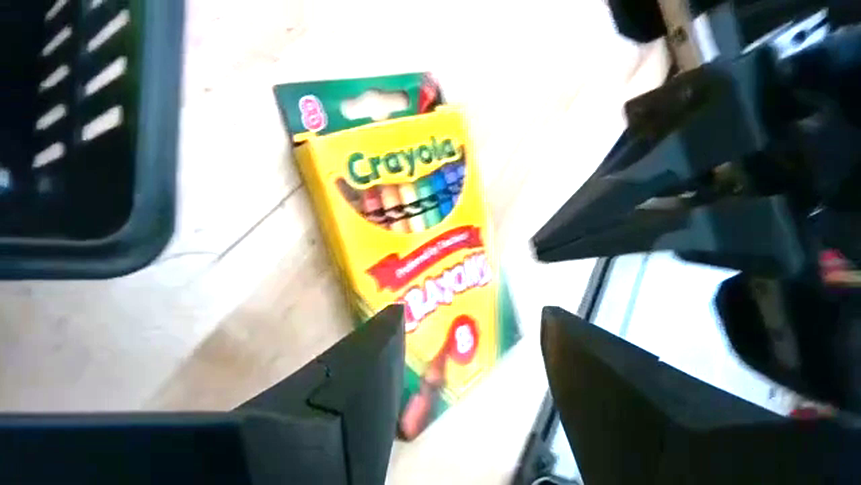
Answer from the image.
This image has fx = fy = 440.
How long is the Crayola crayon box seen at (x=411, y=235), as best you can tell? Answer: 11.3 centimetres.
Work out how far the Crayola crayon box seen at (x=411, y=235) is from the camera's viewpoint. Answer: 14.2 centimetres.
